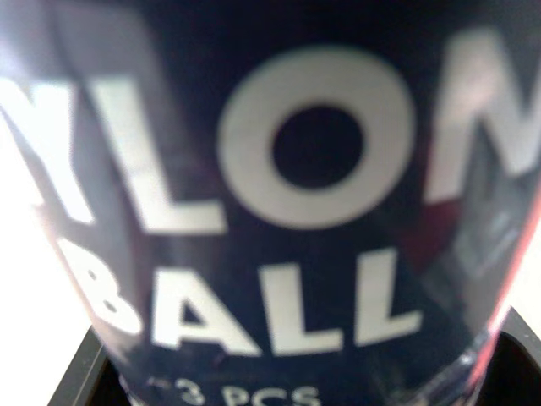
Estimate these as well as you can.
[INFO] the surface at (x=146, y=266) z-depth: 43 mm
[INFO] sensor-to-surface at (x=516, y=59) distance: 33 mm
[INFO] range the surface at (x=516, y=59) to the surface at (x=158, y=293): 50 mm
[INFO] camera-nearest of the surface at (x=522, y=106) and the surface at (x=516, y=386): The surface at (x=522, y=106)
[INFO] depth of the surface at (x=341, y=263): 40 mm
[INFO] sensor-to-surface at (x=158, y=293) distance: 45 mm
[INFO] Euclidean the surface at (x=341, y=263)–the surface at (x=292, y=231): 8 mm
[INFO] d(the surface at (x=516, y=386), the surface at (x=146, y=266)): 71 mm
